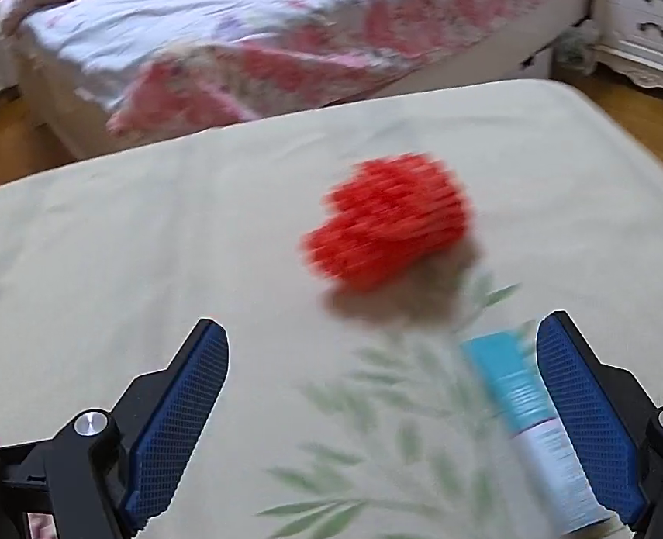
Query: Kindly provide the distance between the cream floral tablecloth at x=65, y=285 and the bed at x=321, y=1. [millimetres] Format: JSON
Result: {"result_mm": 580}
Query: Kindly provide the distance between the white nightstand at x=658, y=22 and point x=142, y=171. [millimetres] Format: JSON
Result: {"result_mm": 1789}
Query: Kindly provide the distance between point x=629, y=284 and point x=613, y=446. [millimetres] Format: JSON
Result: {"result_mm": 163}
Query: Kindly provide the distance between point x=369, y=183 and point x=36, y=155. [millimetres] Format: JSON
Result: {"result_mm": 2016}
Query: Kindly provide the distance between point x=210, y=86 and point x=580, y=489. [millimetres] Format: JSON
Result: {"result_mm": 507}
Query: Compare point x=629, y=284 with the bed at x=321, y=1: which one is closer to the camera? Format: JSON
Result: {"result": "point x=629, y=284"}
